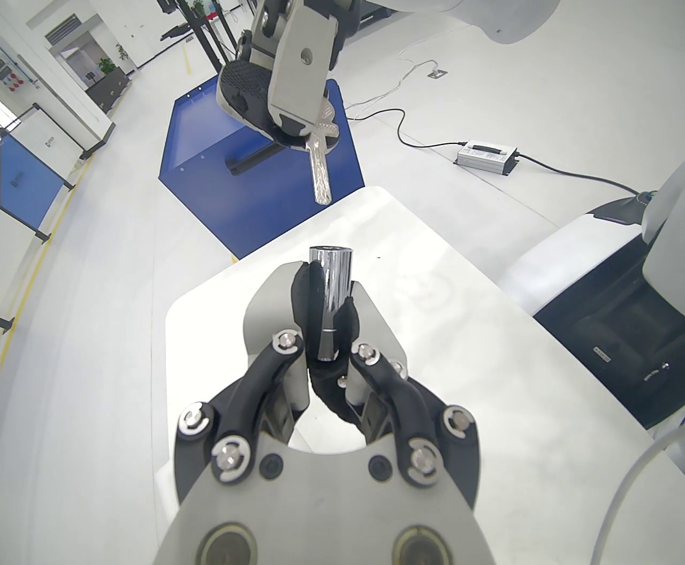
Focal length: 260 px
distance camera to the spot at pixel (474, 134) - 148.8 cm
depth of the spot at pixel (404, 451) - 6.1 cm
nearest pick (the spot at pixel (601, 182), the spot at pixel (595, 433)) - the spot at pixel (595, 433)
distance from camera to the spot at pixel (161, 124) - 386.2 cm
